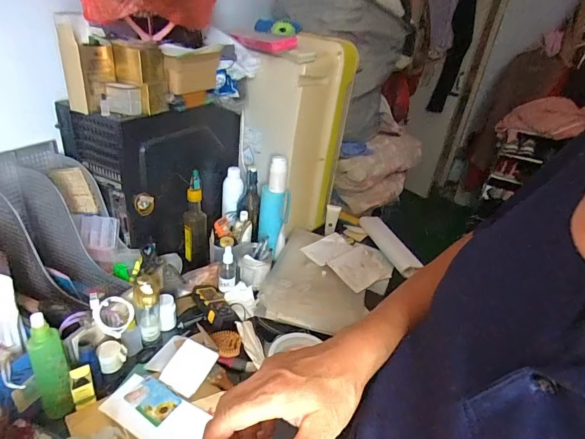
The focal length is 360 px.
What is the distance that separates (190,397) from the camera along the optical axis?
633mm

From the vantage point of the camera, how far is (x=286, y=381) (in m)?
0.314

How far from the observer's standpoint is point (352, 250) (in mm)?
984

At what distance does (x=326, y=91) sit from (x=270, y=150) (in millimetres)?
222

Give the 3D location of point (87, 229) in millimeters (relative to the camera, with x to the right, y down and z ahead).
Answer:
(-447, 21, 791)

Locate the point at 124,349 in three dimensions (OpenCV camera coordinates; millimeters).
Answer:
(-310, 240, 668)

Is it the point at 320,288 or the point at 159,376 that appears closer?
the point at 159,376

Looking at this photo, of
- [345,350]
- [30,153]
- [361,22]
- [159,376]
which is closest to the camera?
[345,350]

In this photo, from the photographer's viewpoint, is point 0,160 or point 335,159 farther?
point 335,159

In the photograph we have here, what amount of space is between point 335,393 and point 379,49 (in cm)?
118.1

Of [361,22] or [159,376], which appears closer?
[159,376]

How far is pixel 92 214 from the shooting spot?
0.798 metres

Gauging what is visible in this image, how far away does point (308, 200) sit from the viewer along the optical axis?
1.113 meters

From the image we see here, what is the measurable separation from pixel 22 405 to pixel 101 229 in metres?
0.348

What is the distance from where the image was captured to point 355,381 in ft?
1.059

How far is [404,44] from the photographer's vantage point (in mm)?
1349

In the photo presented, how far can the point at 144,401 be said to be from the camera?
0.603 metres

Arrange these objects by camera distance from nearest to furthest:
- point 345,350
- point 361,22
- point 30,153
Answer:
point 345,350 < point 30,153 < point 361,22

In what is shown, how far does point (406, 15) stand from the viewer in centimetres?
129.2

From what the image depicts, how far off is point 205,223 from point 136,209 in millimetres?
190

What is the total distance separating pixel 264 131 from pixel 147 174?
354 mm

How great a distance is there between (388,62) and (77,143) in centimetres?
103.5

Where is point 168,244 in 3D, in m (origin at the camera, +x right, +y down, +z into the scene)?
(-0.307, 0.063, 0.897)
